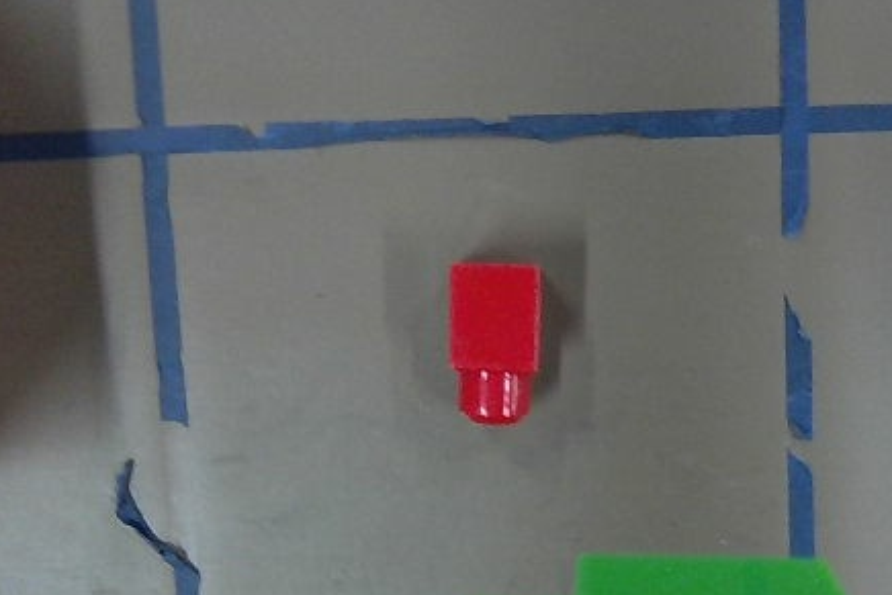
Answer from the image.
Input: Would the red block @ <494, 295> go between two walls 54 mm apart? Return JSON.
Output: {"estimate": true}
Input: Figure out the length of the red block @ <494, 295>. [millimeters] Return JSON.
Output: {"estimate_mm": 56}
